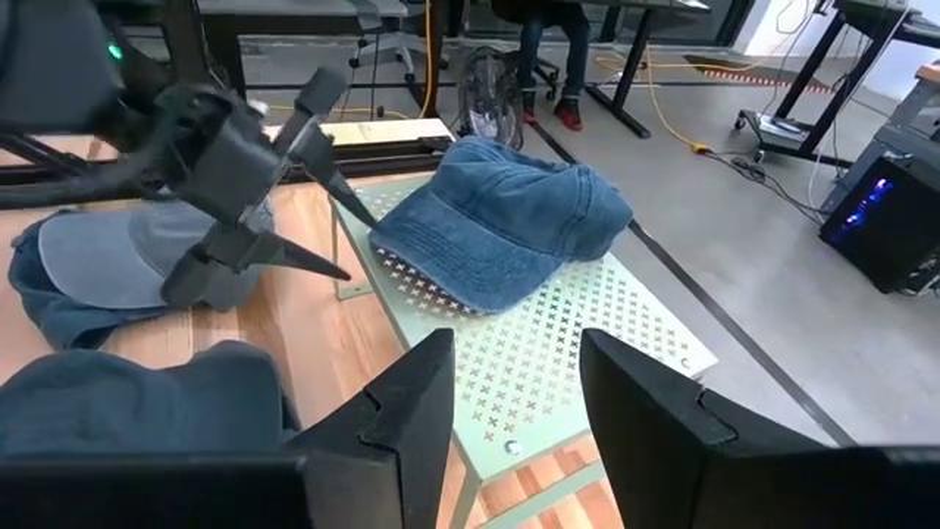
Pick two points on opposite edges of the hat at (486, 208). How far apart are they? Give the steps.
Physical size ≈ 14.4 cm
Edges: (439, 164), (553, 271)
Size in pixels = √((553 - 439)² + (271 - 164)²) = 156 px
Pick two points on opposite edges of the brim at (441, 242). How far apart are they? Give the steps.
Physical size ≈ 14.1 cm
Edges: (388, 214), (532, 292)
Size in pixels = √((532 - 388)² + (292 - 214)²) = 164 px
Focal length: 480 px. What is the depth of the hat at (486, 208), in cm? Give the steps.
Distance = focal length · physical size / size in pixels = 480 · 14.4 / 156 = 44.3 cm
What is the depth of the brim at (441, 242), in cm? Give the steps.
Distance = focal length · physical size / size in pixels = 480 · 14.1 / 164 = 41.3 cm
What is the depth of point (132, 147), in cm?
26.2
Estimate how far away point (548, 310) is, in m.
0.405
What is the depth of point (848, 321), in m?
2.090
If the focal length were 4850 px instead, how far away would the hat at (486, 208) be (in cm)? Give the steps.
Distance = focal length · physical size / size in pixels = 4850 · 14.4 / 156 = 447.7 cm
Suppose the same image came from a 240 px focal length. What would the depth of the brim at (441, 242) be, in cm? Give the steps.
Distance = focal length · physical size / size in pixels = 240 · 14.1 / 164 = 20.6 cm
